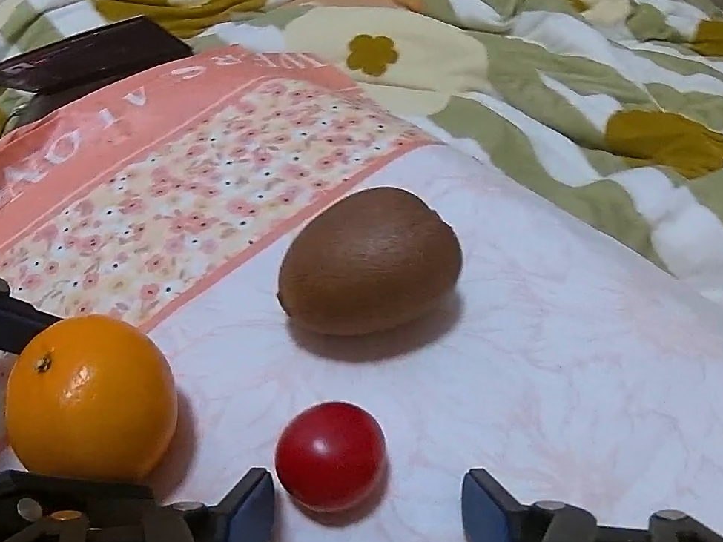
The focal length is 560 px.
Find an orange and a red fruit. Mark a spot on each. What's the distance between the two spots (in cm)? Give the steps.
Orange: at (90, 386), depth ≈ 14.1 cm
Red fruit: at (329, 454), depth ≈ 15.1 cm
Gap across the image ≈ 6.9 cm
Depth gap = 15.1 − 14.1 = 1.0 cm
Straight-line distance = √(gap across the image² + depth gap²) = √(6.9² + 1.0²) = 7.0 cm
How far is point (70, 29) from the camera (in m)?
0.709
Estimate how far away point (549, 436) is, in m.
0.174
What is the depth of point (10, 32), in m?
0.698
